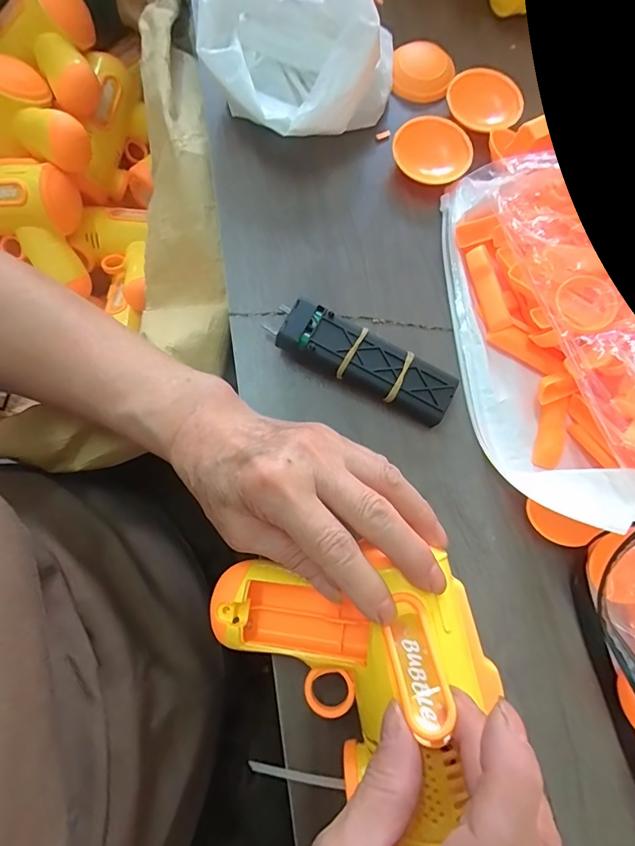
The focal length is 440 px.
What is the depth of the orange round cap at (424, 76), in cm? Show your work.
Edges: (424, 40), (424, 104)
Physical size ≈ 4.9 cm
Size in the image = 104 − 40 = 64 px
Distance from the camera = focal length × physical size / size in the image = 440 × 4.9 / 64 = 33.7 cm
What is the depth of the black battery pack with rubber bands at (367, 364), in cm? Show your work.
Edges: (284, 320), (451, 403)
Physical size ≈ 11.4 cm
Size in the image = √((451 − 284)² + (403 − 320)²) = 186 px
Distance from the camera = focal length × physical size / size in the image = 440 × 11.4 / 186 = 27.0 cm
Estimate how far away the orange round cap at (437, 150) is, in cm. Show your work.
Edges: (391, 149), (473, 149)
Physical size ≈ 5.7 cm
Size in the image = 473 − 391 = 82 px
Distance from the camera = focal length × physical size / size in the image = 440 × 5.7 / 82 = 30.6 cm
